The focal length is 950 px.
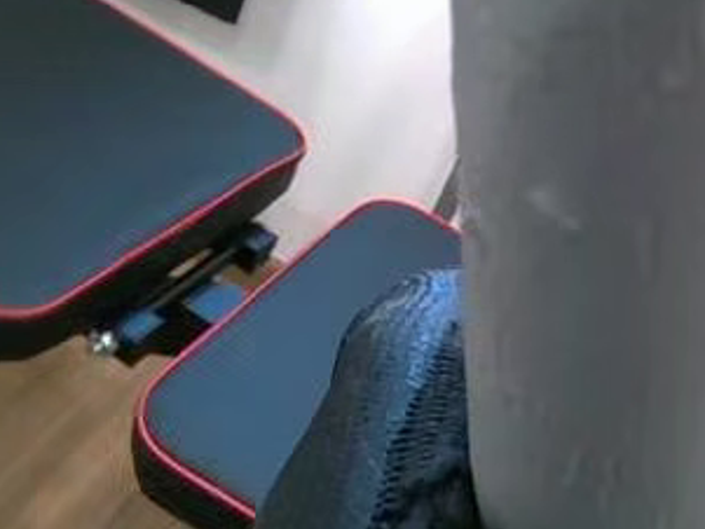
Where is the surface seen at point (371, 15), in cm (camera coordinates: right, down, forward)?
(2.0, -24.3, 92.8)

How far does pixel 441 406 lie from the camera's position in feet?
0.221

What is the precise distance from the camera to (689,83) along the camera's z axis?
4.7 centimetres

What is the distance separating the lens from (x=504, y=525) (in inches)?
2.35

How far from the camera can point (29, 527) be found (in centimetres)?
92.4

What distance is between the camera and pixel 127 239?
0.539 m

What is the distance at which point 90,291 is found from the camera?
1.602 feet

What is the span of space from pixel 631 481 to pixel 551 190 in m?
0.018

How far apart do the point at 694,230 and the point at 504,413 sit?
0.016m

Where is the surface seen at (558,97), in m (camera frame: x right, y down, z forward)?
(0.012, -0.009, 0.052)

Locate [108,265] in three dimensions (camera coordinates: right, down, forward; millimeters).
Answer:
(-126, 1, 519)

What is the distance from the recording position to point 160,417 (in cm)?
48.9

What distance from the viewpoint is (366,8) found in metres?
0.926

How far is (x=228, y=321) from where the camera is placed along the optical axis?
55.9 centimetres
